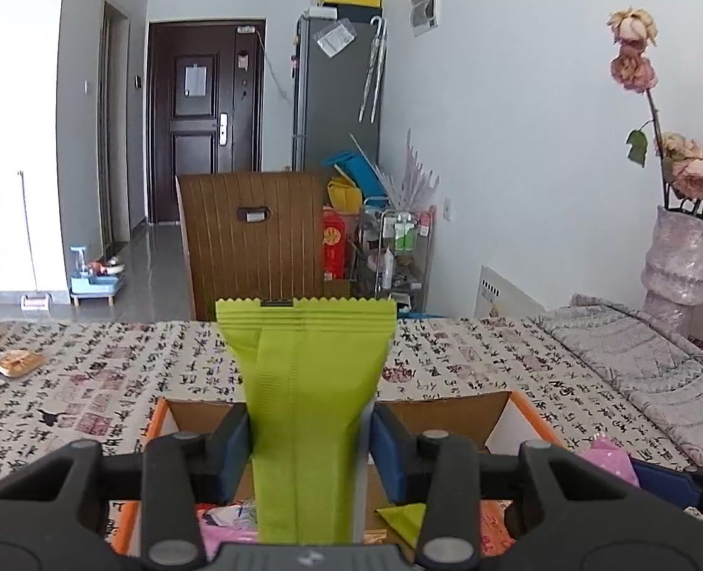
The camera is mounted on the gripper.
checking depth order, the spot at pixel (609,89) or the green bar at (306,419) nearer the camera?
Looks like the green bar at (306,419).

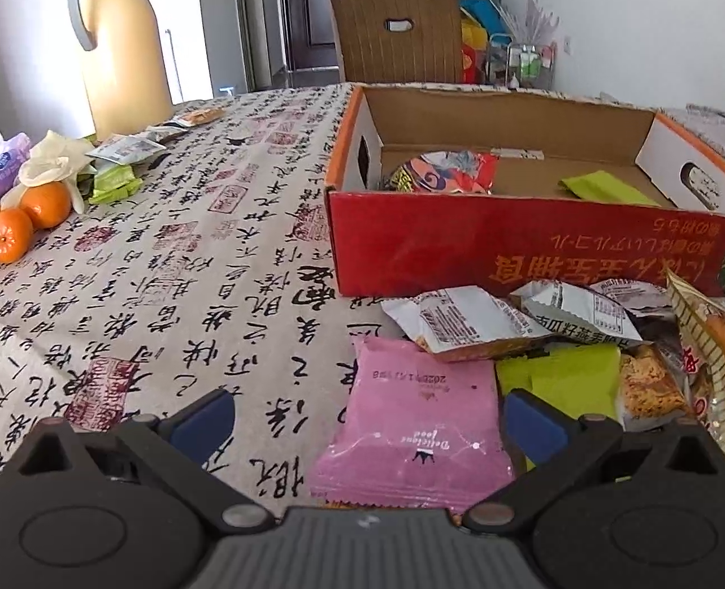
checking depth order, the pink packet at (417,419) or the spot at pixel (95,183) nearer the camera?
Looks like the pink packet at (417,419).

